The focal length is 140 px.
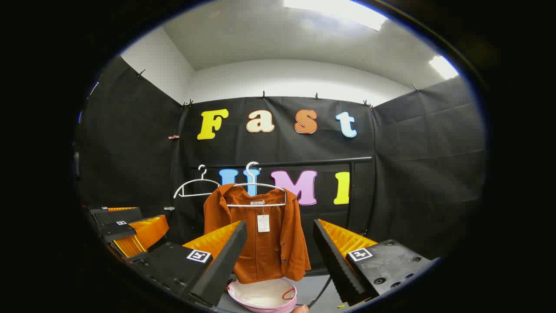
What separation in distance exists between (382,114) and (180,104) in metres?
2.096

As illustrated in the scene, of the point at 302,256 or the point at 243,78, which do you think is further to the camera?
the point at 243,78

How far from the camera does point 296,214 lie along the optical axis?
0.553 m

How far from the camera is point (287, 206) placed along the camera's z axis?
0.554 m

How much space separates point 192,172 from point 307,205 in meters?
1.013

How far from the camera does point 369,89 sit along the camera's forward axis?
5.561 feet

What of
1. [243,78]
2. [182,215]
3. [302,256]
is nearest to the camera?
[302,256]

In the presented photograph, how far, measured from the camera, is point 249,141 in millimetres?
1129

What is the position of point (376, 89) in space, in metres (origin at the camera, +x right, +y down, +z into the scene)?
(1.747, -1.419, 1.707)

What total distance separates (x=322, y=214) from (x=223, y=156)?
3.217 feet

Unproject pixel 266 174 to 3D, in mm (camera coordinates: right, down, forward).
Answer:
(-92, 128, 1063)

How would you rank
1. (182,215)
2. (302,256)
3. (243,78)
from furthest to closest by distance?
1. (243,78)
2. (182,215)
3. (302,256)

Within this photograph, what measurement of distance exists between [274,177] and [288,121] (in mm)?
577

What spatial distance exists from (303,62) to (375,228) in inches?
108.61

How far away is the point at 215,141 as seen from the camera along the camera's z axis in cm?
110.0

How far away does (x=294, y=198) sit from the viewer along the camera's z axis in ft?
1.900

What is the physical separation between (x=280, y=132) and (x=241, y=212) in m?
0.840

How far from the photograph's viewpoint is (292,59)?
1.795m

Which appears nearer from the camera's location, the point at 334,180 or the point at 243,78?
the point at 334,180

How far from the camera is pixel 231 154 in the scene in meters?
1.092

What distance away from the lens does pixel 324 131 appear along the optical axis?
1.172 metres

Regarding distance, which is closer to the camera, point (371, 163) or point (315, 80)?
point (371, 163)

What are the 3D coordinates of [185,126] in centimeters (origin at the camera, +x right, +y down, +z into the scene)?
(-89.9, -36.4, 108.8)
